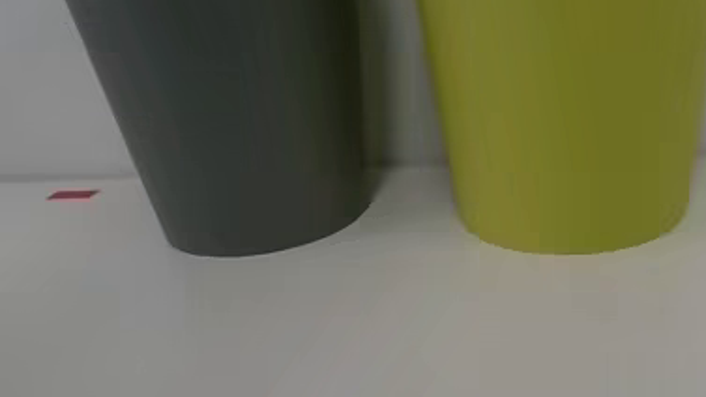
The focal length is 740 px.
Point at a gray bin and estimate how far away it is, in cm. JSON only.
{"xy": [220, 60], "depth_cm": 42.3}
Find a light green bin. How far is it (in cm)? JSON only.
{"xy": [570, 29], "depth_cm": 38.1}
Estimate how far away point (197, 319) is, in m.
0.430
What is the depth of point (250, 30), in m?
0.419
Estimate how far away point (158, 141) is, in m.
0.454
